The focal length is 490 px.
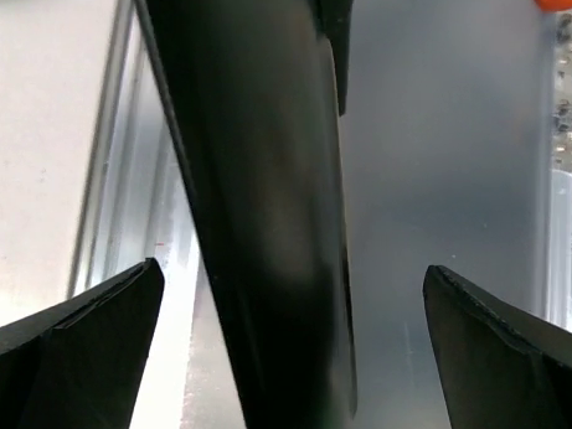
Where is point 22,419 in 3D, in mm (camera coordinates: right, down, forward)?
(-43, 34, 82)

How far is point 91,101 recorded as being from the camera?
429mm

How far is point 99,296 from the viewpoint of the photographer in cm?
11.3

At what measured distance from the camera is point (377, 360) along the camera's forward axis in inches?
19.22

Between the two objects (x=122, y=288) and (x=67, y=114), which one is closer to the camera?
(x=122, y=288)

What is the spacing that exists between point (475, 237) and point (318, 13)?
494 mm

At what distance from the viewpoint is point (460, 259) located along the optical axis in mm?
531

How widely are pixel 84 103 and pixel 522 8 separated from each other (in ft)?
1.732

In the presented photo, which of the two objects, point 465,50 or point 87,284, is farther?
point 465,50

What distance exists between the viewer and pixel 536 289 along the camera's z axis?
561 millimetres

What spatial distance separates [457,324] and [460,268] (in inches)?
17.50

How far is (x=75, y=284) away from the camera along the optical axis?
0.413m

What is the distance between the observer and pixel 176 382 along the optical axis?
42.8 centimetres

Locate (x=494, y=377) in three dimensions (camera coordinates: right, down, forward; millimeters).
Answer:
(40, 31, 90)

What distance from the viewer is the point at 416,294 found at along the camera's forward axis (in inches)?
20.04

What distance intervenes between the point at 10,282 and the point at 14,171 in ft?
0.295

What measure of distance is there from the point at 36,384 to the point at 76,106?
38.6cm

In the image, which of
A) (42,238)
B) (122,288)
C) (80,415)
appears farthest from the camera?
(42,238)

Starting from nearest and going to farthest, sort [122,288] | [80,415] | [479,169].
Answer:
[80,415] < [122,288] < [479,169]

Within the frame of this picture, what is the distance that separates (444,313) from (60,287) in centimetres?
36.6

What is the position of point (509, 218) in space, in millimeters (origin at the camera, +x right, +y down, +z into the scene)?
(263, 5, 557)

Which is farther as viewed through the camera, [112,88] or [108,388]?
[112,88]

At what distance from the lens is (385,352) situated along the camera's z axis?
0.491 m
